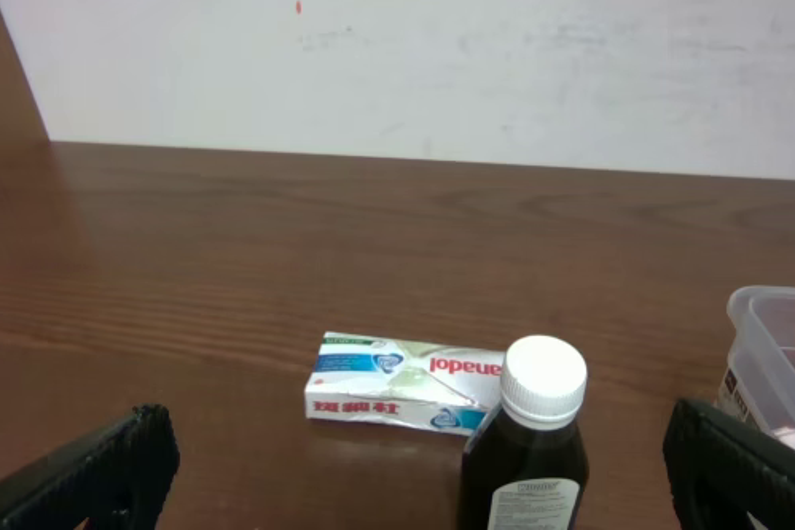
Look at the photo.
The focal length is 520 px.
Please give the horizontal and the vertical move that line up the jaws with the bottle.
The alignment correction needed for the bottle in the end effector's frame is 0.043 m right and 0.084 m down.

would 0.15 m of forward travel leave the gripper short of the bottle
no

